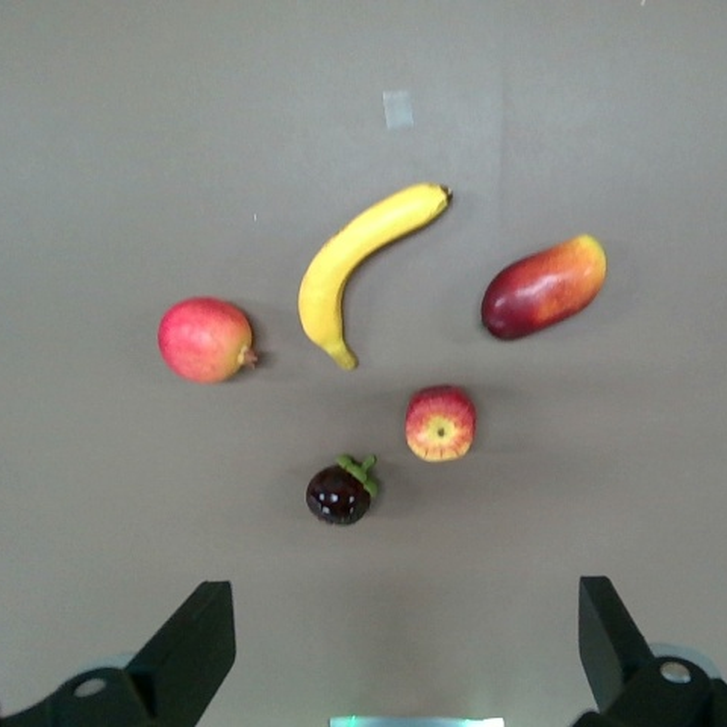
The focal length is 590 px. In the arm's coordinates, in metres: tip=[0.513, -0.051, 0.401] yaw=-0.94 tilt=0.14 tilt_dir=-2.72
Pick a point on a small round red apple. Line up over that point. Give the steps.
Small round red apple: pixel (439, 417)
Where the gripper would land: (448, 337)
Offset right in the image ~ -0.008 m
Offset up in the image ~ -0.060 m
Image right, in the arm's axes = (cos(yaw), sin(yaw)) = (cos(-0.94), sin(-0.94)) = (0.590, -0.808)
Image up, in the arm's axes = (-sin(yaw), cos(yaw)) = (0.808, 0.590)
Move = offset right * image right + offset up * image up = -0.008 * (0.590, -0.808) + (-0.060) * (0.808, 0.590) = (-0.053, -0.029) m
New position = tip + move = (0.513, -0.051) + (-0.053, -0.029) = (0.460, -0.080) m
Length of the move = sqrt((-0.053)**2 + (-0.029)**2) = 0.060 m
Lined up already (within 0.02 m)? 0.060 >= 0.02, so no
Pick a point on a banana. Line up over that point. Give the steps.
Banana: pixel (406, 211)
Where the gripper would land: (448, 337)
Offset right in the image ~ -0.032 m
Offset up in the image ~ 0.117 m
Image right, in the arm's axes = (cos(yaw), sin(yaw)) = (cos(-0.94), sin(-0.94)) = (0.590, -0.808)
Image up, in the arm's axes = (-sin(yaw), cos(yaw)) = (0.808, 0.590)
Move = offset right * image right + offset up * image up = -0.032 * (0.590, -0.808) + 0.117 * (0.808, 0.590) = (0.076, 0.095) m
New position = tip + move = (0.513, -0.051) + (0.076, 0.095) = (0.589, 0.044) m
Length of the move = sqrt(0.076**2 + 0.095**2) = 0.122 m
Lined up already (within 0.02 m)? 0.122 >= 0.02, so no
